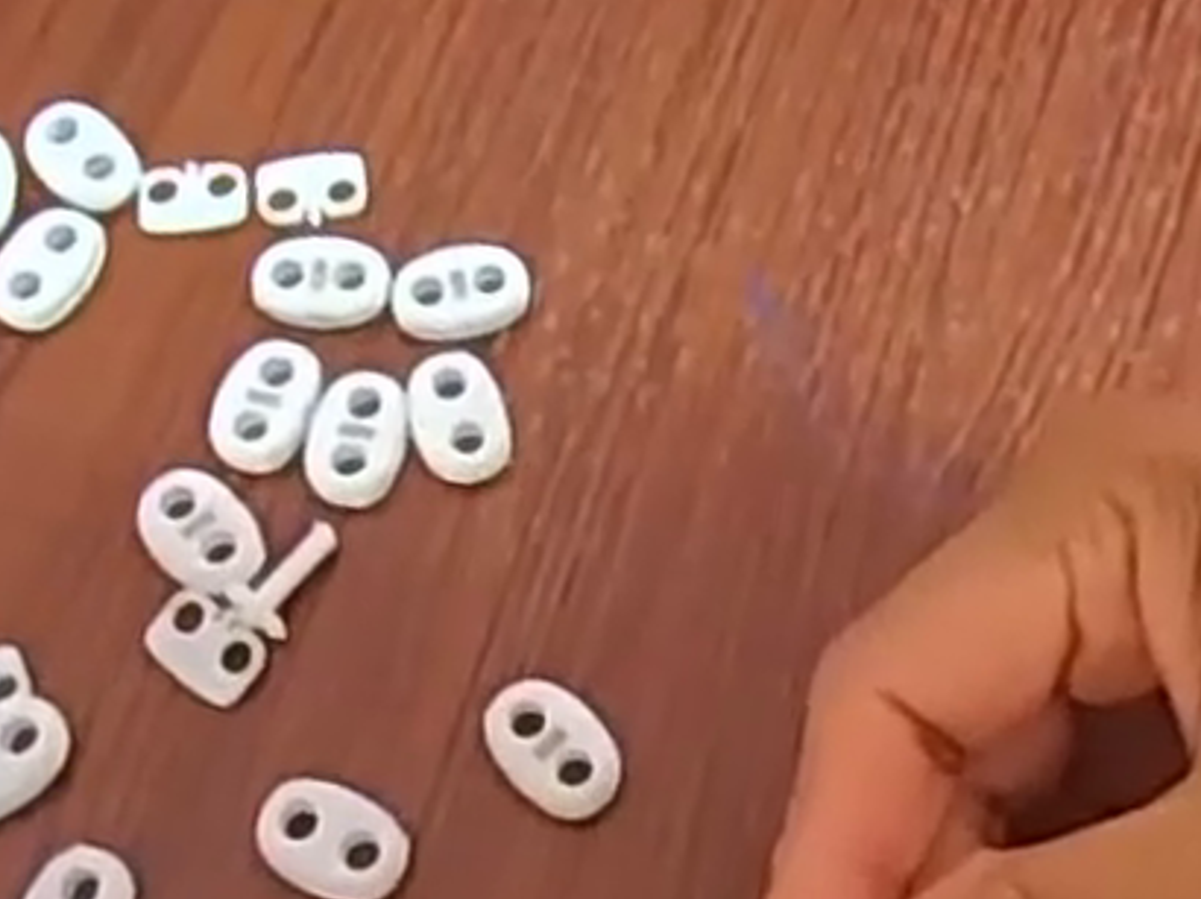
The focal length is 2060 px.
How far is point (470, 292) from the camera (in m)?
0.339
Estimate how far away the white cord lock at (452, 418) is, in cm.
33.2
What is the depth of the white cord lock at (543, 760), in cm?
30.8
